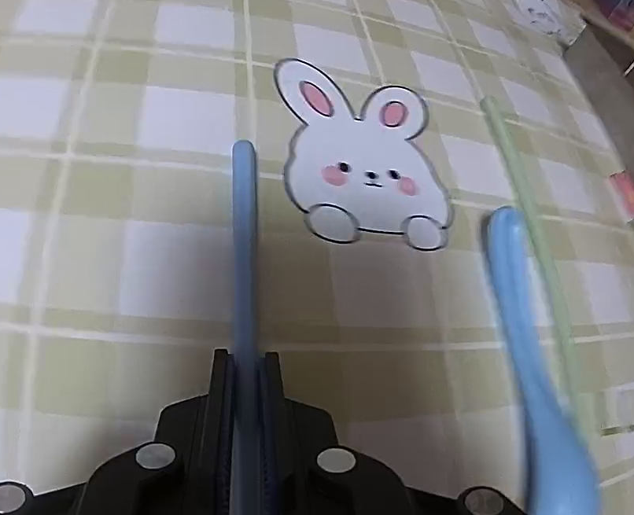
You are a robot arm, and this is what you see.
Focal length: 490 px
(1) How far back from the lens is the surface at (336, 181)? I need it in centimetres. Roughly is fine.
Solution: 18
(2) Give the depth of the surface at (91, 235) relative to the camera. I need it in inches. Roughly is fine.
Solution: 5
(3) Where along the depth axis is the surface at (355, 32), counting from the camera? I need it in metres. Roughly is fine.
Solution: 0.24
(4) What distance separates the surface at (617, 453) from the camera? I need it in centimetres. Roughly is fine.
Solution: 17
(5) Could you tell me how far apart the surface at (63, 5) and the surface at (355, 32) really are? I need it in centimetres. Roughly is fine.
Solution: 15
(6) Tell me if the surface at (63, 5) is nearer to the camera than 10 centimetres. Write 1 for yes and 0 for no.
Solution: 0
